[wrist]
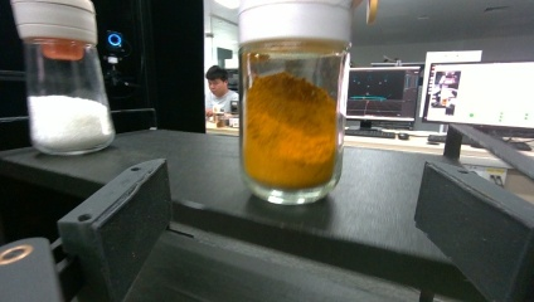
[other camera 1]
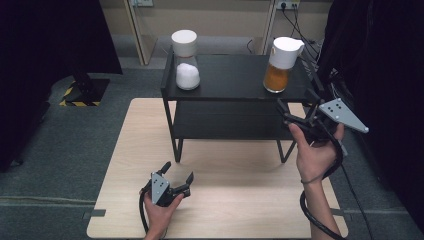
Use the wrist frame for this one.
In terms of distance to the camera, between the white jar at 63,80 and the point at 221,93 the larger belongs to the point at 221,93.
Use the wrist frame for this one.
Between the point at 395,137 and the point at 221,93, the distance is 1.3 meters.
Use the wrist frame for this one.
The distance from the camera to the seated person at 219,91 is 2.2 meters.
